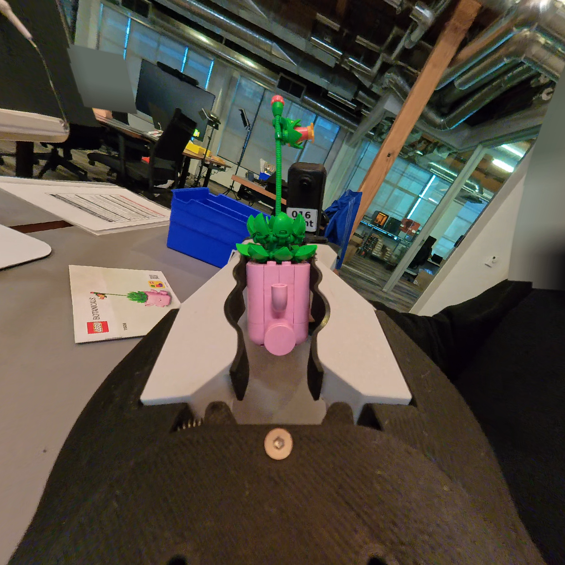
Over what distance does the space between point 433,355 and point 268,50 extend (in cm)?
582.2

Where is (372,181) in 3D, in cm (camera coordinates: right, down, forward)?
(100.6, -113.1, 265.3)

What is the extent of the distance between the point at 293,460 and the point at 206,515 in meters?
0.02

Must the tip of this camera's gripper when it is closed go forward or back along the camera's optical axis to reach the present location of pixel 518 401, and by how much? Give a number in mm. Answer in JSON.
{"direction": "forward", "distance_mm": 96}

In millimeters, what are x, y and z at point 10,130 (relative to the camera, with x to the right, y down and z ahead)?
(-221, -123, 193)

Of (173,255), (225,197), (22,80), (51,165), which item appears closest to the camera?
(22,80)

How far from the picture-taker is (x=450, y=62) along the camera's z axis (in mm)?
2327

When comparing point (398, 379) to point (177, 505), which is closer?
point (177, 505)

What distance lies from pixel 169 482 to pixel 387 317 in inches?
3.13

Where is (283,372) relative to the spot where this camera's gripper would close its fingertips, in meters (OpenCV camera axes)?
(0.002, 0.120, 0.124)

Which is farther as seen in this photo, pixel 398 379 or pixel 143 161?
pixel 143 161

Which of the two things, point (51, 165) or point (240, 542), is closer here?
point (240, 542)

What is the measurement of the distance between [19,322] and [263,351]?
22.4 centimetres

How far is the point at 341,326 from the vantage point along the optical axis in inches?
3.36

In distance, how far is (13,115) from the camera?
0.19 metres

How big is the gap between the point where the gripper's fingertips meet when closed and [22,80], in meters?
0.30

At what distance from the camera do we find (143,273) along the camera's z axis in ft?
1.07

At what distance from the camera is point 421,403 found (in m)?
0.06

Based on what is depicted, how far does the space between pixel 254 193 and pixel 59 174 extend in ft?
6.86

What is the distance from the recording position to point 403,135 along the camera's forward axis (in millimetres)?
2474

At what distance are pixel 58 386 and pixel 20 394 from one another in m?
0.02

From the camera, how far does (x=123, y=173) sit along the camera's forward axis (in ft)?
6.03

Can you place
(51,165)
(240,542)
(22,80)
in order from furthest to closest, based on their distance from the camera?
(51,165)
(22,80)
(240,542)

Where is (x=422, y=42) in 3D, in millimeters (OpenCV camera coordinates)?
(1736, -2983, 2947)

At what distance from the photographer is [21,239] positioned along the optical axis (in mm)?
282

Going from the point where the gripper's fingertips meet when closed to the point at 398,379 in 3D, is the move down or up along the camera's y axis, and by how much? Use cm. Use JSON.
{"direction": "down", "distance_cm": 4.2}

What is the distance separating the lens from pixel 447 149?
14.656 feet
